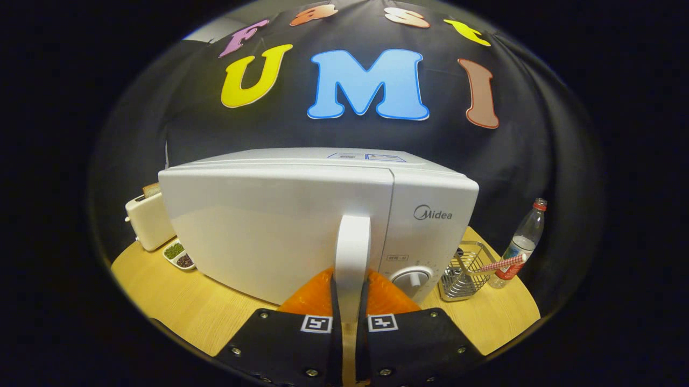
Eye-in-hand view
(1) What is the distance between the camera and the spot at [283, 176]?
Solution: 11.2 centimetres
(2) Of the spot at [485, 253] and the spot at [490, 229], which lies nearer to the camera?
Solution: the spot at [485, 253]
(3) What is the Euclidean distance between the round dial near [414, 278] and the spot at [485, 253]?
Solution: 22.6 centimetres
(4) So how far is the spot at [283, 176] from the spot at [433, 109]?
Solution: 46.9 centimetres
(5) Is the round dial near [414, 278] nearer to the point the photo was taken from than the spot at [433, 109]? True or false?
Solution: true
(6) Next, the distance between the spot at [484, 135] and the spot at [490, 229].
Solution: 35.5 centimetres
